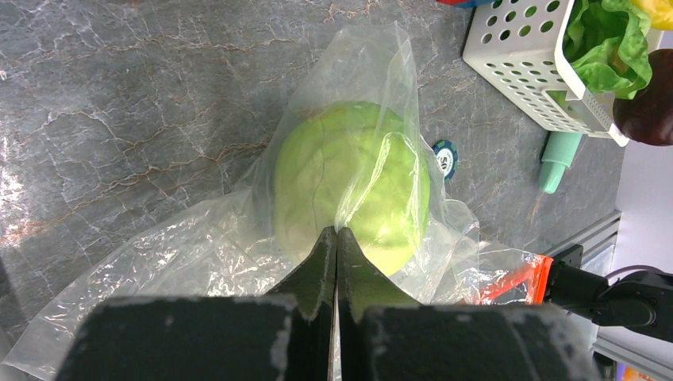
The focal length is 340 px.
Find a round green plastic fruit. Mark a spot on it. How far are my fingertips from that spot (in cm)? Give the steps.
Where the fingertips would meet: pixel (337, 234), depth ≈ 14.9 cm
Round green plastic fruit: pixel (351, 182), depth ≈ 14.7 cm
Ahead = object depth - fingertip depth = 14.7 - 14.9 = -0.2 cm
Right of the fingertips ≈ 0.6 cm
Down from the fingertips ≈ -2.2 cm
Distance = √(ahead² + right² + down²) = √((-0.2)² + 0.6² + (-2.2)²) = 2.3 cm
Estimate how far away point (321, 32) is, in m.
0.215
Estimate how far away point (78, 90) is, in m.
0.150
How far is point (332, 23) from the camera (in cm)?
21.8
